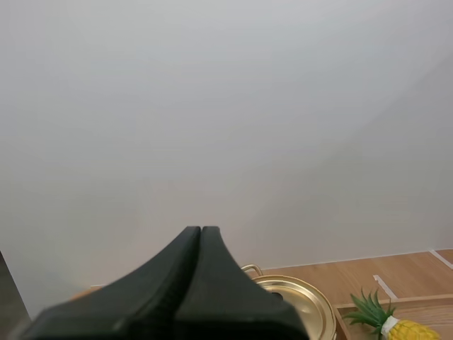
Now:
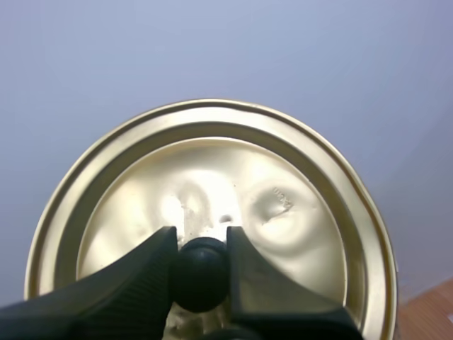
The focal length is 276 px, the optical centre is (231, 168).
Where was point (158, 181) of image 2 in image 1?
out of view
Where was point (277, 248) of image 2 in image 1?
out of view
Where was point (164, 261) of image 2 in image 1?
on the gripper
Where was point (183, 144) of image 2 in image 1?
out of view
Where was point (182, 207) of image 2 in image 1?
out of view
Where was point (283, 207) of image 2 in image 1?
out of view
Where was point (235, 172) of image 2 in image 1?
out of view
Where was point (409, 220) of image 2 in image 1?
[358, 142]
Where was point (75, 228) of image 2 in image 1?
out of view
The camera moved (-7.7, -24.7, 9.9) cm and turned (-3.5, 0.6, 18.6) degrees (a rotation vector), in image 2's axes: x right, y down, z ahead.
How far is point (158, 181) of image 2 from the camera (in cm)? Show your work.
Same point in image 1: out of view, so can't triangulate
Estimated depth ≈ 14.2 cm
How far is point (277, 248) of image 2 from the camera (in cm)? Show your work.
Same point in image 1: out of view, so can't triangulate
Estimated depth ≈ 13.6 cm
